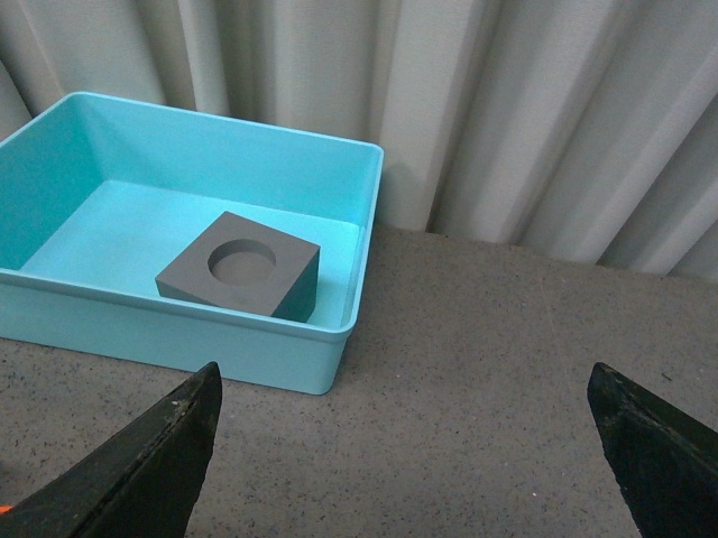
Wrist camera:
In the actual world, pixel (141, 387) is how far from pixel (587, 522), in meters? The distance is about 0.343 m.
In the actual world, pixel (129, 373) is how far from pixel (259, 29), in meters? The distance is about 0.334 m.
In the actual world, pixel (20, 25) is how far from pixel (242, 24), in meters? The distance is about 0.199 m.
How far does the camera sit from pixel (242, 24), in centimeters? About 43.0 cm from the camera.
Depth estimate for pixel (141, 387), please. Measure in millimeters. I'd say 341 mm.
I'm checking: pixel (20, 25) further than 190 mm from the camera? yes
